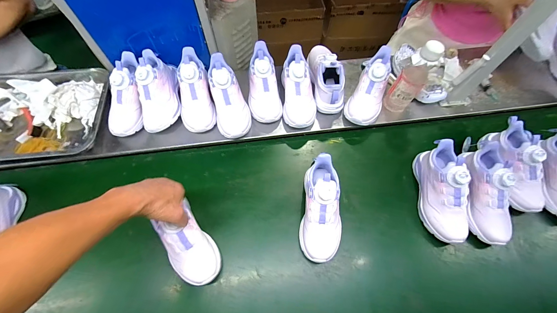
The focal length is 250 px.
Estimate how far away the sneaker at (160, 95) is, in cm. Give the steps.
Opposite edges: (149, 48), (163, 130)
True span across the line of sight: about 20.7 cm
Apparent span = sqrt((163 - 149)^2 + (130 - 48)^2) = 83 px
Depth = focal length * true span / apparent span = 250 * 20.7 / 83 = 62.3 cm
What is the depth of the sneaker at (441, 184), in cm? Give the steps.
Opposite edges: (439, 139), (453, 243)
True span across the line of sight: about 23.4 cm
Apparent span = sqrt((453 - 439)^2 + (243 - 139)^2) = 105 px
Depth = focal length * true span / apparent span = 250 * 23.4 / 105 = 55.7 cm
